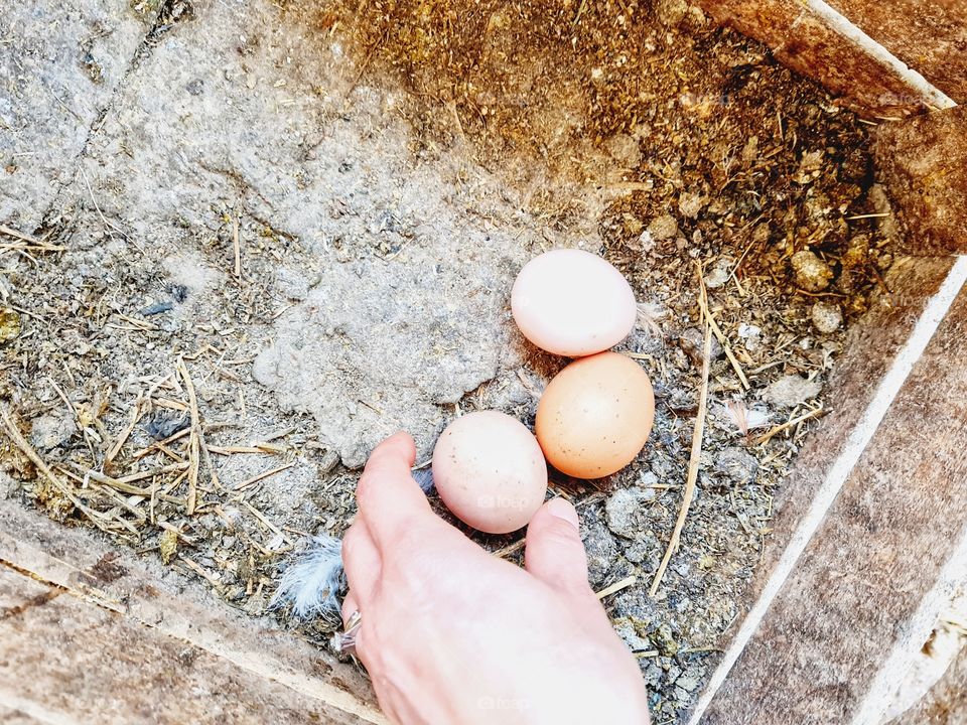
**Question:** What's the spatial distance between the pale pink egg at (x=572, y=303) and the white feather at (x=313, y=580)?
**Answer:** 6.2 inches.

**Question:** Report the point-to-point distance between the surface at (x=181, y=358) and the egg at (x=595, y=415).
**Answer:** 7.2 inches.

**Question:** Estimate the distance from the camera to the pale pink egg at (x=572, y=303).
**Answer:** 16.2 inches.

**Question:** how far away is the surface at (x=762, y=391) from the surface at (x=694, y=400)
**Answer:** 1.2 inches.

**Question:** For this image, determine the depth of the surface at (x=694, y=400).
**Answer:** 17.9 inches.

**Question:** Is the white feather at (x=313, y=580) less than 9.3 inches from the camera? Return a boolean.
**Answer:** False

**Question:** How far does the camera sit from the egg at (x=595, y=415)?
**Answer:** 16.1 inches.

